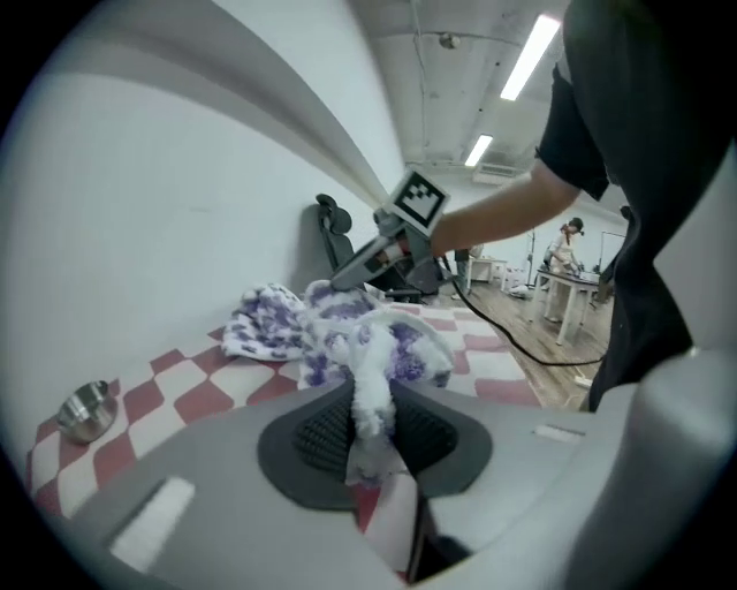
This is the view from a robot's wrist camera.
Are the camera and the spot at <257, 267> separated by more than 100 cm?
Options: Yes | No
No

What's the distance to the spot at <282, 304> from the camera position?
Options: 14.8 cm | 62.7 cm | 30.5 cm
30.5 cm

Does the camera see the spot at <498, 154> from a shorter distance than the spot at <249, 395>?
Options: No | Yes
No

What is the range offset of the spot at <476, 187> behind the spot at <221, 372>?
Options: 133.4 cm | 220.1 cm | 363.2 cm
363.2 cm

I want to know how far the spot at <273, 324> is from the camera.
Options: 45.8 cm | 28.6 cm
28.6 cm

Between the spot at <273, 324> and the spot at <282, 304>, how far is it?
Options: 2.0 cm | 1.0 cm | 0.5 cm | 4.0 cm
4.0 cm

